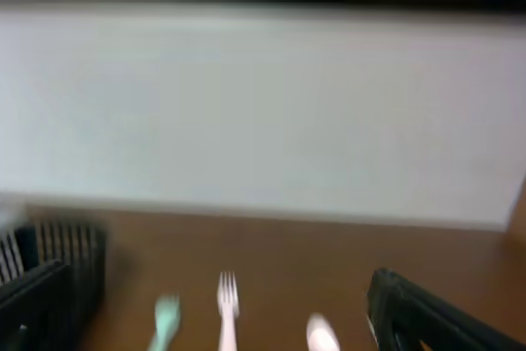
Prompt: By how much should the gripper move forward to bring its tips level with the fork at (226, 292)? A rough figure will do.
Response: Roughly 0.25 metres ahead of the tips.

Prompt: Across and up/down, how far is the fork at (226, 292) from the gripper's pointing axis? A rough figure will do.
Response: It's 0.01 metres to the right and 0.25 metres down in the gripper's frame.

